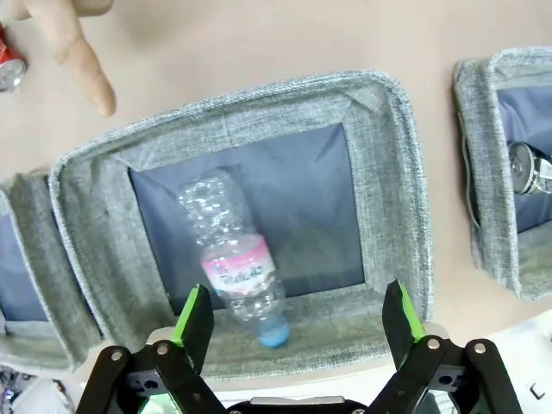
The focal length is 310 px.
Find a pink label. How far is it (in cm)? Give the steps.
Location: (236, 273)
Edge pixels: (211, 283), (271, 257)
Span in pixels = √((271 − 211)² + (283 − 257)²) = 65 px
Physical span ≈ 5.6 cm
Depth = focal length × physical span / span in pixels = 310 × 5.6 / 65 = 26.7 cm
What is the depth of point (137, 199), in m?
0.287
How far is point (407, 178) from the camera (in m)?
0.212
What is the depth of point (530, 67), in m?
0.194
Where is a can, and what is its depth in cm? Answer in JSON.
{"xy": [530, 163], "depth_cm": 21.5}
